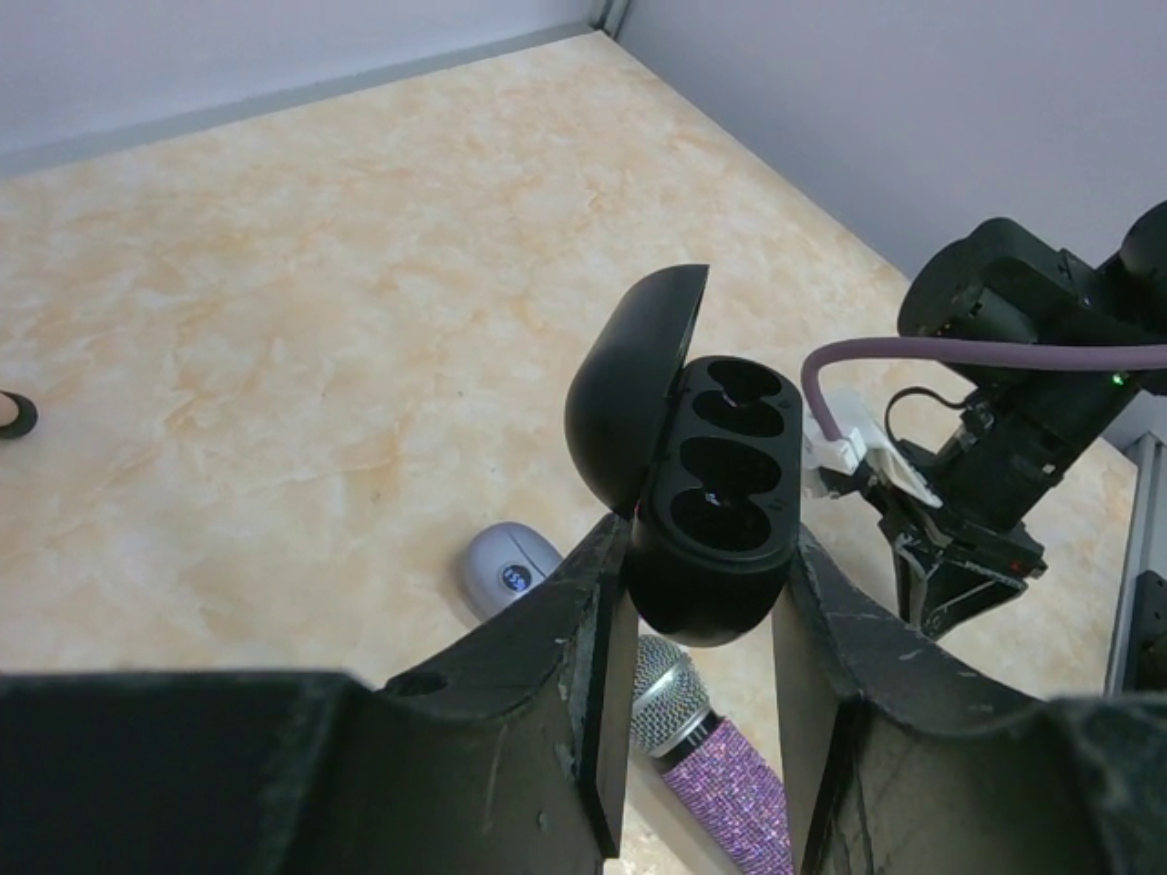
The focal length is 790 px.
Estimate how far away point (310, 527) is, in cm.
38.1
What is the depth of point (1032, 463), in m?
0.39
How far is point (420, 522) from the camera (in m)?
0.41
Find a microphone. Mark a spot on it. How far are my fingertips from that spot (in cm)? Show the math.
Where the fingertips would meet: at (702, 540), depth ≈ 14.9 cm
Microphone: at (719, 775), depth ≈ 35.5 cm
Forward = object depth - fingertip depth = 35.5 - 14.9 = 20.6 cm
Right of the fingertips ≈ 0.8 cm
Down from the fingertips ≈ 13.4 cm
Straight-line distance = sqrt(forward^2 + right^2 + down^2) = sqrt(20.6^2 + 0.8^2 + 13.4^2) = 24.6 cm
